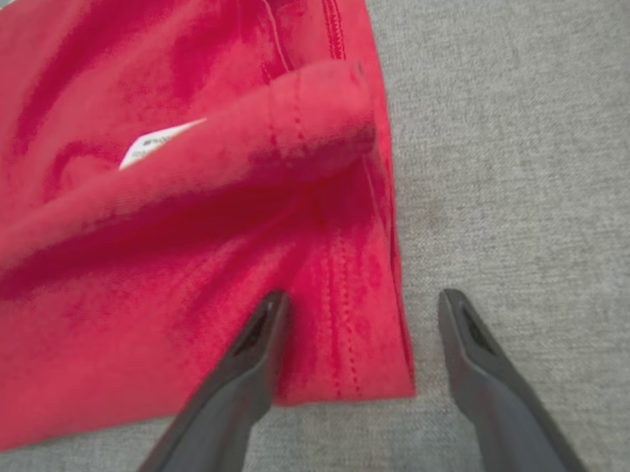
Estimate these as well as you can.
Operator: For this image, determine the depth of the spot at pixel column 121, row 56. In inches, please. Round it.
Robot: 7 in
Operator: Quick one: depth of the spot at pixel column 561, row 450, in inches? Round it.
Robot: 2 in
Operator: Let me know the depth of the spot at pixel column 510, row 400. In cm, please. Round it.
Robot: 6 cm
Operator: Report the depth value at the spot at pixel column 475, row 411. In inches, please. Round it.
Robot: 3 in
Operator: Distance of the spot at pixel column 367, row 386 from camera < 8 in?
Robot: yes
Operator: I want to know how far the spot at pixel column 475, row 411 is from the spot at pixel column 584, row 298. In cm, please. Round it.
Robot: 4 cm
